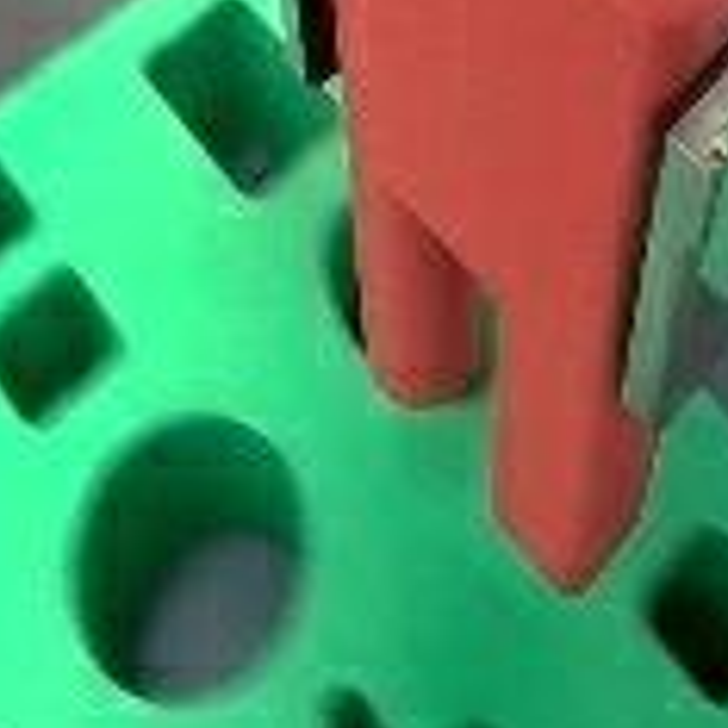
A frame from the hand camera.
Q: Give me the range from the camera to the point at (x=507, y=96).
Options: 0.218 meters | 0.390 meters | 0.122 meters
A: 0.122 meters
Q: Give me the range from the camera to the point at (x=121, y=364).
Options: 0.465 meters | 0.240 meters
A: 0.240 meters
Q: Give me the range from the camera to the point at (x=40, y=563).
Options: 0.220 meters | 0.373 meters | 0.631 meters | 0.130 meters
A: 0.220 meters
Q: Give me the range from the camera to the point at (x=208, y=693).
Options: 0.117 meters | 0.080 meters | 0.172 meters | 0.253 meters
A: 0.253 meters
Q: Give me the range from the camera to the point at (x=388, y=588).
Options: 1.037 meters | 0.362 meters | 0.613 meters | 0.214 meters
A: 0.214 meters
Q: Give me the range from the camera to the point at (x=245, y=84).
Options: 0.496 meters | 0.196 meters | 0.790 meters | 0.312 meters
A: 0.312 meters
